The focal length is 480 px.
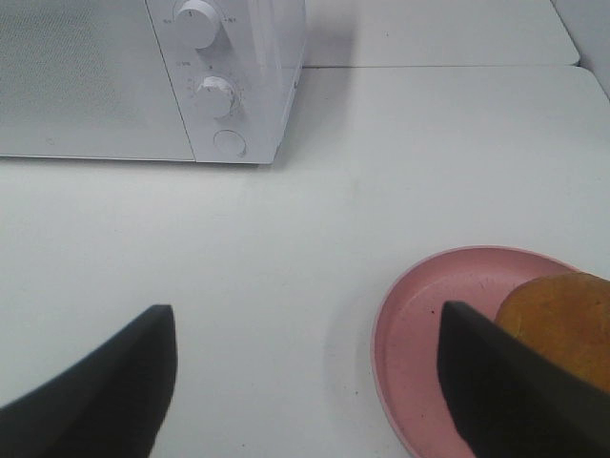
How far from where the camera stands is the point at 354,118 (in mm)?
609

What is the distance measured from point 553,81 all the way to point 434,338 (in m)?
0.439

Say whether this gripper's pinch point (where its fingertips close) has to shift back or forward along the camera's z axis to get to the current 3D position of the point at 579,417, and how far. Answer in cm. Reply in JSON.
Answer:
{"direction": "back", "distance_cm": 4.5}

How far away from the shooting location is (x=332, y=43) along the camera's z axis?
754 mm

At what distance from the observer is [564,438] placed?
0.078 m

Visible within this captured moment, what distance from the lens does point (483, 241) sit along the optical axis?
456mm

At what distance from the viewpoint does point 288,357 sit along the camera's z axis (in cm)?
38.6

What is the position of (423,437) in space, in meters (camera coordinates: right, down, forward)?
(0.082, 0.157, 0.333)

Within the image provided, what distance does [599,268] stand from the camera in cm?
42.9

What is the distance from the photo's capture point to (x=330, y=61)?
71.5 cm

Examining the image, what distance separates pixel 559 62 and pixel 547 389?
70.8 cm

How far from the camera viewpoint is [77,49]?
1.531 ft

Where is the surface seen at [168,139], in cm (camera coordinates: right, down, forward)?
(-15.2, -8.0, 53.2)

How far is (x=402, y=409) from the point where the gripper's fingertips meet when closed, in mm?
262

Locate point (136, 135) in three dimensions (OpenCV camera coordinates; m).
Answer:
(-0.188, -0.085, 0.535)

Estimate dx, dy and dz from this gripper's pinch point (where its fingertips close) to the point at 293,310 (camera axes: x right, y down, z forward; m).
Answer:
(-0.011, 0.055, 0.295)

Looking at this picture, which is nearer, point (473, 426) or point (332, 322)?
point (473, 426)

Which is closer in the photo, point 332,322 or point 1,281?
point 332,322

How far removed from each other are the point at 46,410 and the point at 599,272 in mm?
467

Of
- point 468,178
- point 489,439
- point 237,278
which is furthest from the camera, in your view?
point 468,178

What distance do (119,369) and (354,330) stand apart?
0.323 meters

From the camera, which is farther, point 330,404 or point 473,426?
point 330,404

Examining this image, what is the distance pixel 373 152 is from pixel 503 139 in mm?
154

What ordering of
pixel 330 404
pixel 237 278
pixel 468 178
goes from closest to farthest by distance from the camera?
pixel 330 404, pixel 237 278, pixel 468 178

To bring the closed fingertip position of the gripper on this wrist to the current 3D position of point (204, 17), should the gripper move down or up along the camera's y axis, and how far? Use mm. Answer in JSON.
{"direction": "up", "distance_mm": 196}

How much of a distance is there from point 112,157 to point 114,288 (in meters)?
0.186

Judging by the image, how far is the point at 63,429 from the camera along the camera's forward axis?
0.069 metres
